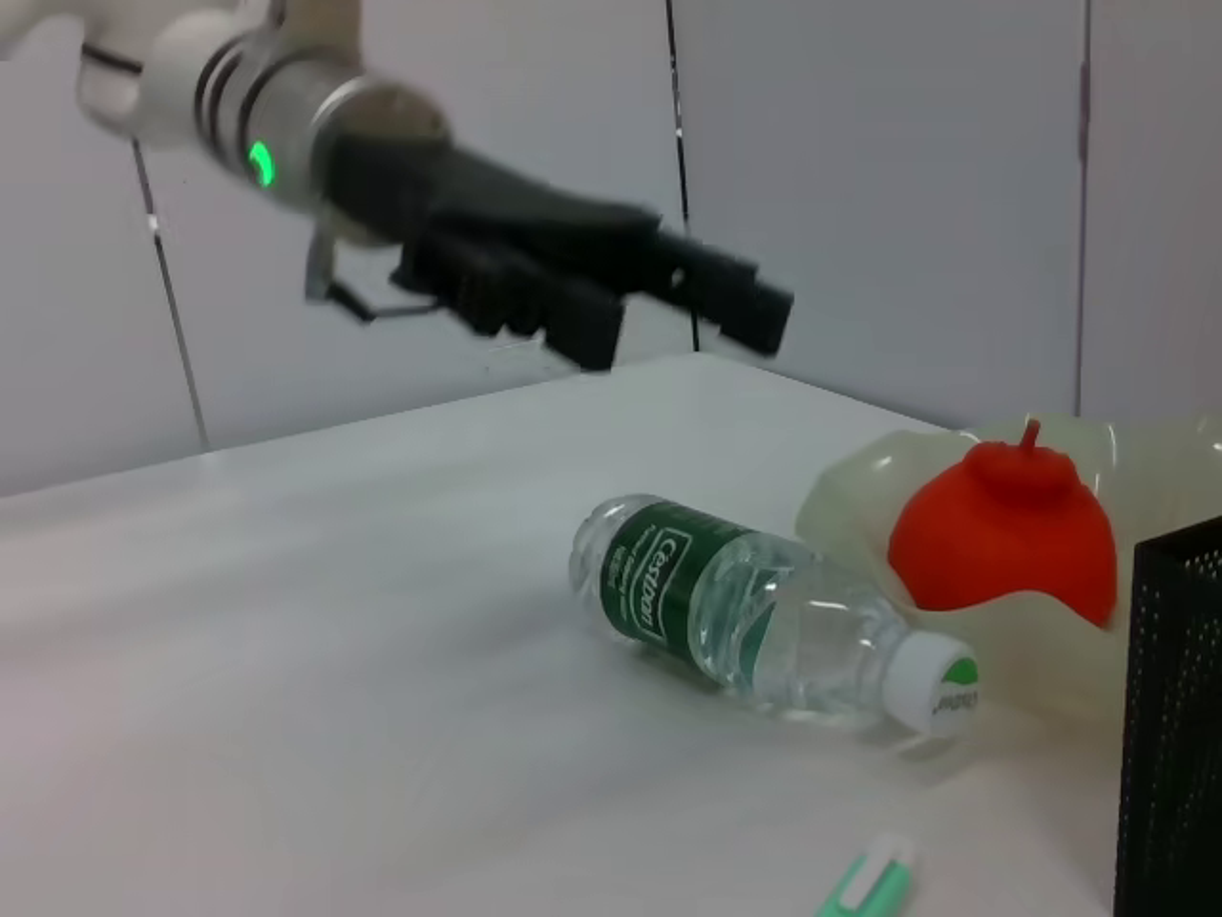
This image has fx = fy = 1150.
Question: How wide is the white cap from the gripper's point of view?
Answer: 0.032m or so.

